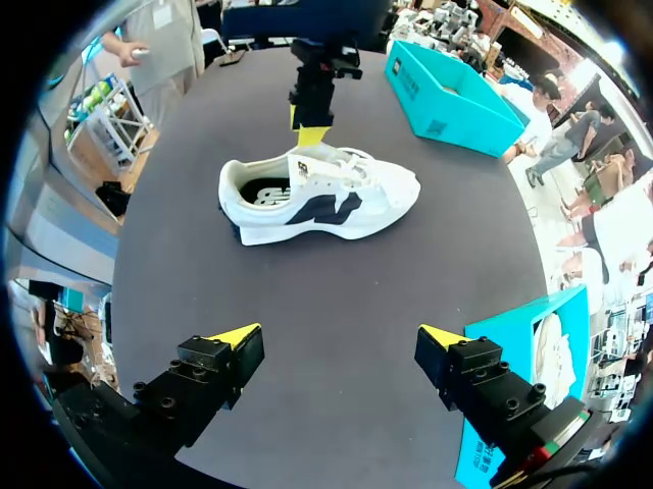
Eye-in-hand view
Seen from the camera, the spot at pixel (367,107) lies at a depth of 43.3 cm.
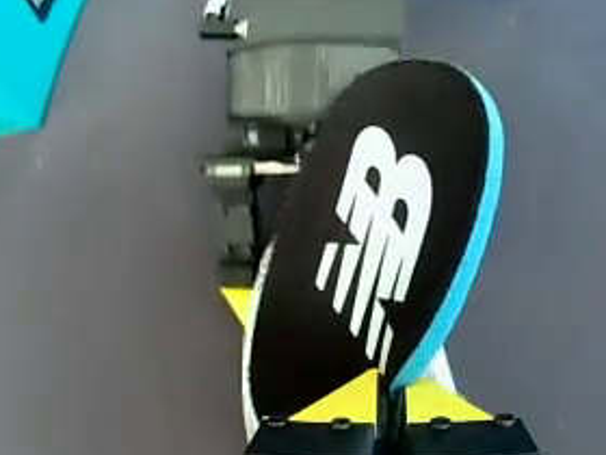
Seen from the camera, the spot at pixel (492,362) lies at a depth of 25.5 cm.
